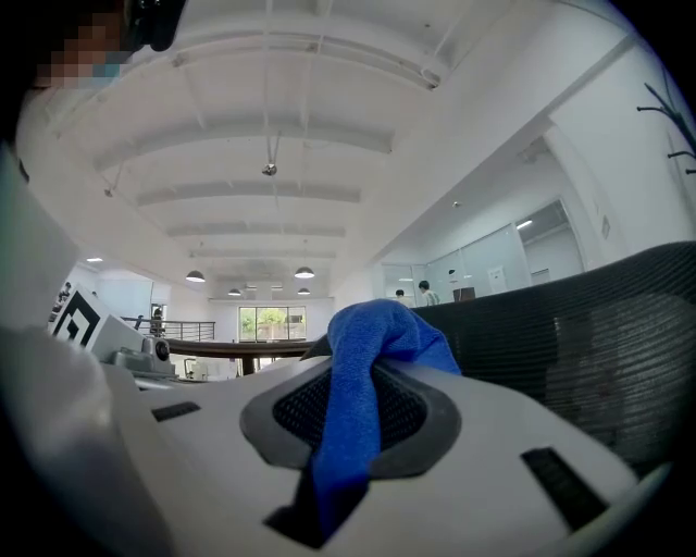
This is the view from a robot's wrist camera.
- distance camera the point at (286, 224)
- roughly 13.7ft
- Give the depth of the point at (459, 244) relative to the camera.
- roughly 10.6ft
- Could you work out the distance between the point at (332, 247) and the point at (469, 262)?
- roughly 12.9ft
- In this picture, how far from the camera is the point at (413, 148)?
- roughly 5.7ft
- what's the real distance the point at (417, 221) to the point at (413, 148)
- roughly 3.3ft
